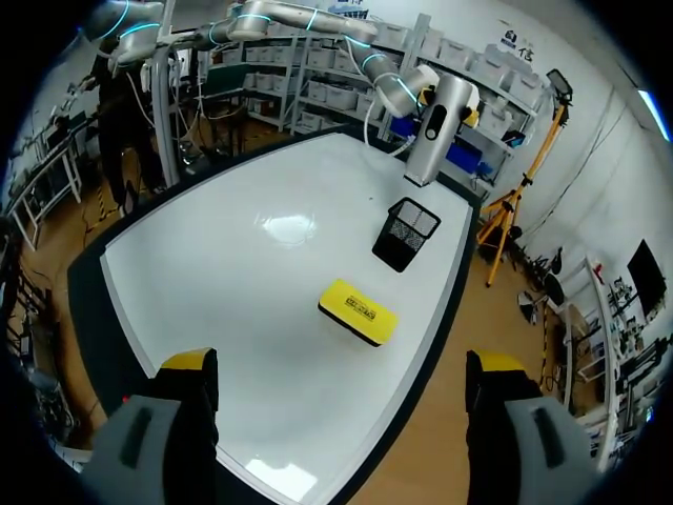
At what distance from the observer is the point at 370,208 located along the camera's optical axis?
493 mm

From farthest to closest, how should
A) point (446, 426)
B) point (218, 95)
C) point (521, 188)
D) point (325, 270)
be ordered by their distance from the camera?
1. point (521, 188)
2. point (218, 95)
3. point (446, 426)
4. point (325, 270)

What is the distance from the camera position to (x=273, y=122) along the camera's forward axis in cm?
251.5

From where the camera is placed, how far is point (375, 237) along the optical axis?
0.44 m

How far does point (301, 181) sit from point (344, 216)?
151mm

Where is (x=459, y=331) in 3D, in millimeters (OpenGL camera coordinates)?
(755, -479, -1231)

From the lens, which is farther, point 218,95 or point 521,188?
point 521,188

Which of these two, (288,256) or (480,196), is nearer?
(288,256)

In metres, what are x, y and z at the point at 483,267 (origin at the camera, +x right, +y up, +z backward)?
(1.257, -0.090, -1.685)

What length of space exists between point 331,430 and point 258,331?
0.530 ft

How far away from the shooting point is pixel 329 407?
9.00 inches

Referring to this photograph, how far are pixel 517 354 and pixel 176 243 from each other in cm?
202.2

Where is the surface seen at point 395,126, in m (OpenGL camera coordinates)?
(0.486, 1.177, -1.705)

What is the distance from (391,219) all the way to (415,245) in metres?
0.06

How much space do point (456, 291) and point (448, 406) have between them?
97.9cm

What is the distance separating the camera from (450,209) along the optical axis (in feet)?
1.93

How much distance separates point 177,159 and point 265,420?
134.5 cm

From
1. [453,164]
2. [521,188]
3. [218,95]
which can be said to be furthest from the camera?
[453,164]

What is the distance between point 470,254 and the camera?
0.48m

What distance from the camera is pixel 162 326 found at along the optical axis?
230 millimetres

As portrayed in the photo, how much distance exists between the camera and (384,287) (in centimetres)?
36.3

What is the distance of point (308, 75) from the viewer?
6.530 feet

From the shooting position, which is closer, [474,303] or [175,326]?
[175,326]
